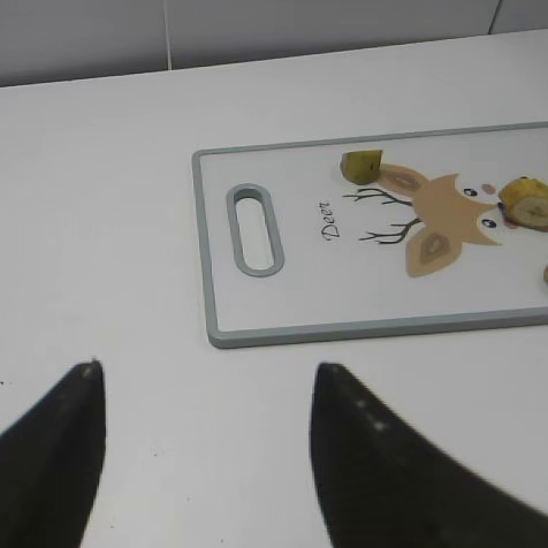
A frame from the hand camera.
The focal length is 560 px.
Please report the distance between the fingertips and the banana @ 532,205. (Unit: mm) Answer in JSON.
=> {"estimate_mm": 433}
